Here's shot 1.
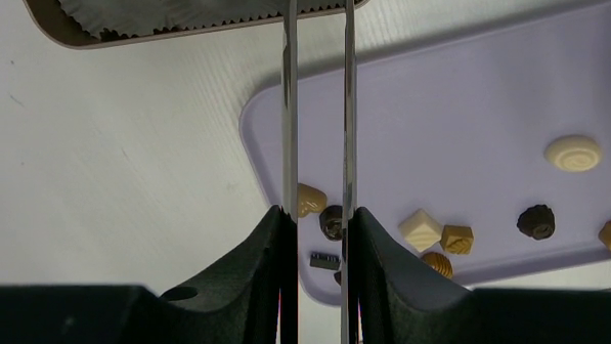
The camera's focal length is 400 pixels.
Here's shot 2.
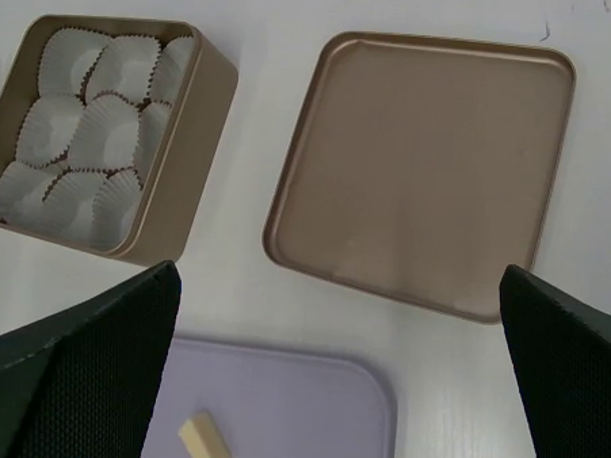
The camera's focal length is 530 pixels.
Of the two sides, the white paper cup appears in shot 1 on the left.
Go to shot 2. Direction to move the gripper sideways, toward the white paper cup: left.
